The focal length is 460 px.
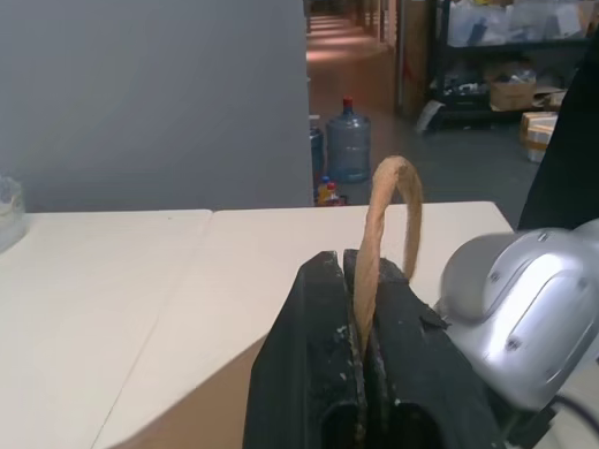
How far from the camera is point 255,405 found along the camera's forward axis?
0.060 m

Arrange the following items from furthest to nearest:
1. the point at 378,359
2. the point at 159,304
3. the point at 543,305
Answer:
the point at 159,304
the point at 543,305
the point at 378,359

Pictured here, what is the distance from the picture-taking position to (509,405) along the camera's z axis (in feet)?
0.579

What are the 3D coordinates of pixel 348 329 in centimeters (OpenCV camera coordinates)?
(0.7, 1.5, 6.6)

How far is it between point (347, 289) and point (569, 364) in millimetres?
149

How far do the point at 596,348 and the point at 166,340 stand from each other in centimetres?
33.9

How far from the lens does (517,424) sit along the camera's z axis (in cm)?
18.6

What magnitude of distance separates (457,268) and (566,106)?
2.290 ft

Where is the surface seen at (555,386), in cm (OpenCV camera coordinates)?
(10.1, 6.4, 17.7)

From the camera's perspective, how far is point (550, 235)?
18.7 centimetres

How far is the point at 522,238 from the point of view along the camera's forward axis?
187mm

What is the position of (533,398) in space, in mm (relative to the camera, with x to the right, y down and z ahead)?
(91, 68, 174)

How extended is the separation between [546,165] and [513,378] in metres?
0.725

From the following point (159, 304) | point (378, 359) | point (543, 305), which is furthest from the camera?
point (159, 304)

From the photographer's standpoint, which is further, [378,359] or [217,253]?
[217,253]

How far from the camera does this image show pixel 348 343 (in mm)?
64

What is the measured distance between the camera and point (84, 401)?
1.180ft

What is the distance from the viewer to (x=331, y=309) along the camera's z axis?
0.070 meters

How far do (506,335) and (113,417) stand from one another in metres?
0.295

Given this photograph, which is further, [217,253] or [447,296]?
[217,253]

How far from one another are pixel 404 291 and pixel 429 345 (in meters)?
0.011

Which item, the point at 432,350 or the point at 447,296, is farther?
the point at 447,296

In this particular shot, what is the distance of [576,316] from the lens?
17.6 centimetres
